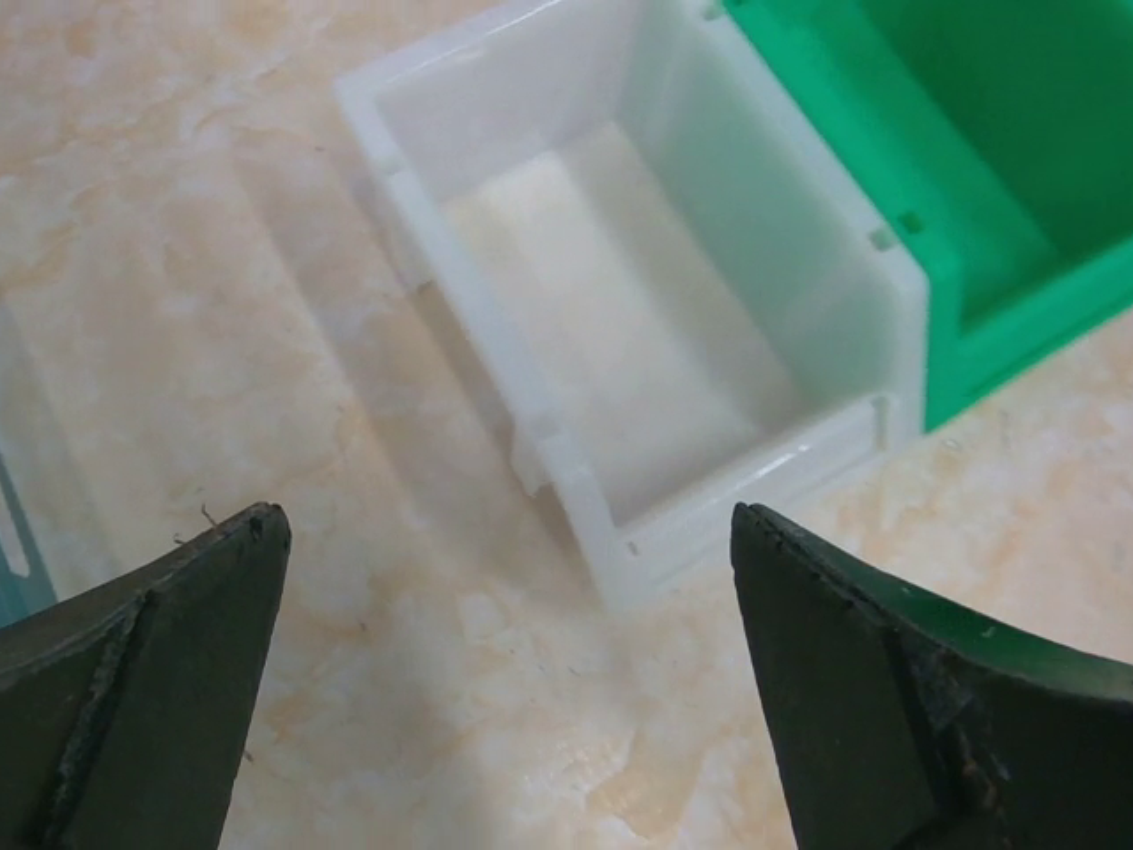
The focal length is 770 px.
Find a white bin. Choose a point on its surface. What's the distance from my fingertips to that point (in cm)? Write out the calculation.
Where the fingertips would meet: pixel (506, 524), depth ~ 14.9 cm
White bin: pixel (636, 222), depth ~ 30.0 cm
Ahead = object depth - fingertip depth = 30.0 - 14.9 = 15.1 cm
Right of the fingertips ~ 5.1 cm
Down from the fingertips ~ -9.9 cm
Distance = sqrt(ahead**2 + right**2 + down**2) = sqrt(15.1**2 + 5.1**2 + (-9.9)**2) = 18.8 cm
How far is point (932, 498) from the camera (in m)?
0.277
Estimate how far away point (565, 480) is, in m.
0.200
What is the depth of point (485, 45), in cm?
23.5
